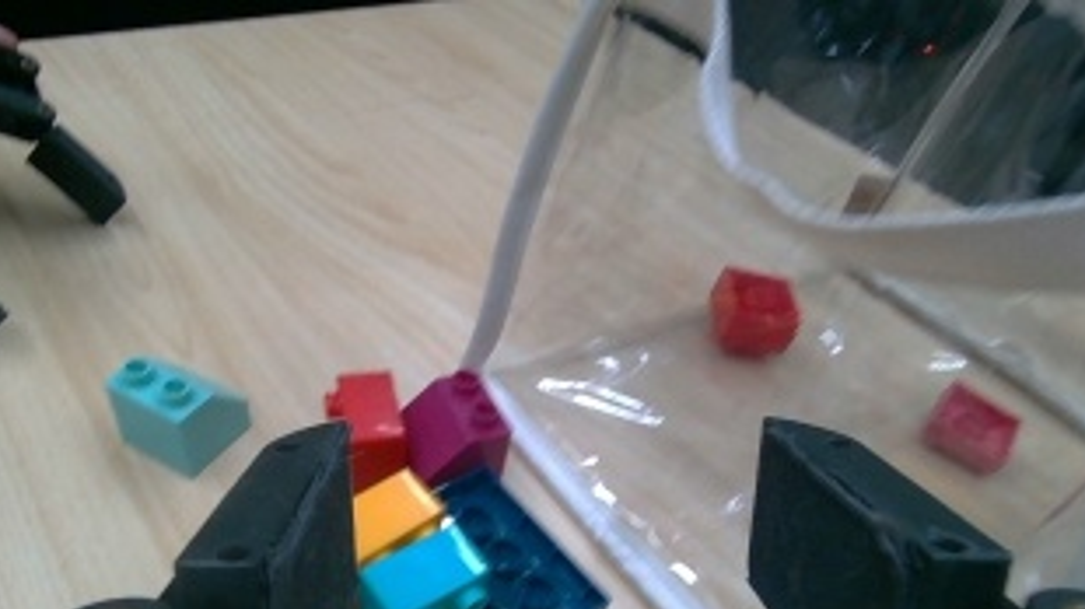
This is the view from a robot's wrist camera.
[request] need width of the turquoise building brick seen at (180,414)
[reply] 4.4 cm
[request] Along the viewing direction, how far away is the turquoise building brick seen at (180,414)?
[reply] 24.1 cm
